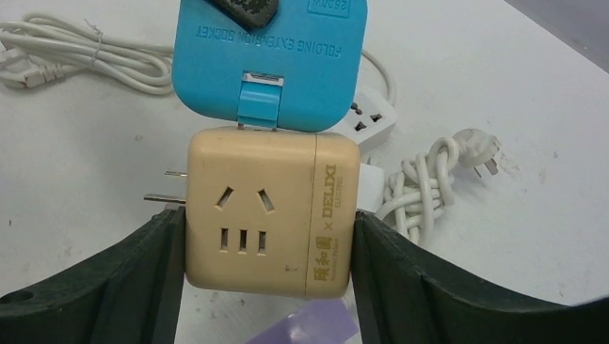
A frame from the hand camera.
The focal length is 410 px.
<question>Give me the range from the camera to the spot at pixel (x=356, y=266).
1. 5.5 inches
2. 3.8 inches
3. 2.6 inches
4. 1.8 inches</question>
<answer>1</answer>
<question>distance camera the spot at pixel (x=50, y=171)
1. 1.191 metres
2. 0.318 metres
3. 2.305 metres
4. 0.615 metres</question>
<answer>2</answer>
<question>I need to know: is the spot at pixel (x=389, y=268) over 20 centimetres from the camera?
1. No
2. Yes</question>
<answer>1</answer>
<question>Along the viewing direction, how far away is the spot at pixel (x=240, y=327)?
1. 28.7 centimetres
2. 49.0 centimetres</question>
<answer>1</answer>
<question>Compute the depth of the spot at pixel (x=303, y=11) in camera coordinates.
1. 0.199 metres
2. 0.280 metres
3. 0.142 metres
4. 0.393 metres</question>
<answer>3</answer>
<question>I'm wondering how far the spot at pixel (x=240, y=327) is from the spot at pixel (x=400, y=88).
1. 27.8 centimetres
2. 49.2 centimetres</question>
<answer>1</answer>
